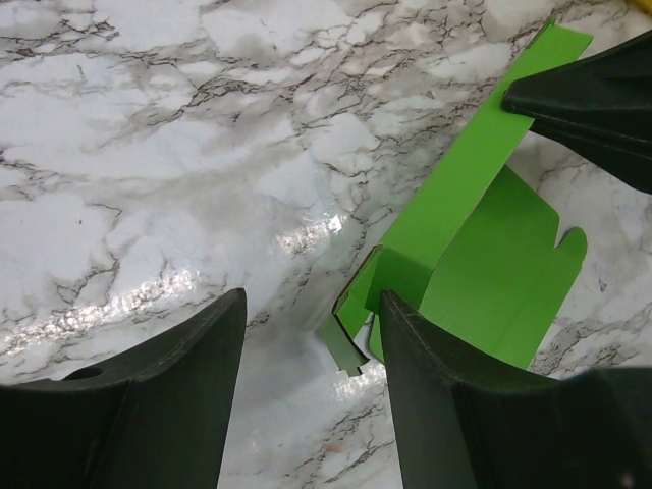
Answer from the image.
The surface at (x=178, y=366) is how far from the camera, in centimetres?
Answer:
8.2
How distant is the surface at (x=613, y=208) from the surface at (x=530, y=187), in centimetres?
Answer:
7.7
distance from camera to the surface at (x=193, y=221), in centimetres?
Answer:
21.8
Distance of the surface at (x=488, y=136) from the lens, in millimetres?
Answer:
165
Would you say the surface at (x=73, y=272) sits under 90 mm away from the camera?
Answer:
No
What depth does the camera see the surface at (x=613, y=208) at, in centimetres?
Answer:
29.8
